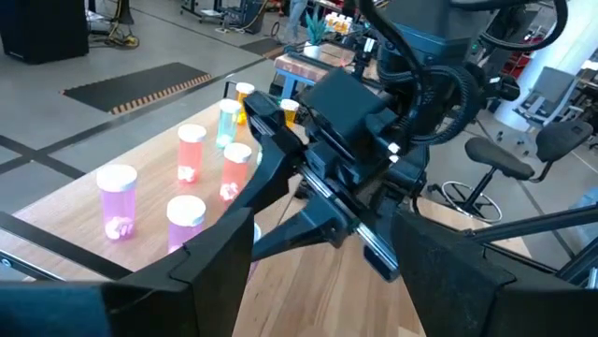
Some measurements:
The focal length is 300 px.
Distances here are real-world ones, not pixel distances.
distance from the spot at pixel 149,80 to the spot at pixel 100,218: 3.2 meters
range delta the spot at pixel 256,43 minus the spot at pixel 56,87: 2.8 meters
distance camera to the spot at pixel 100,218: 0.3 meters
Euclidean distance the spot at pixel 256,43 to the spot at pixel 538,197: 4.6 meters
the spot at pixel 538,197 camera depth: 2.9 meters
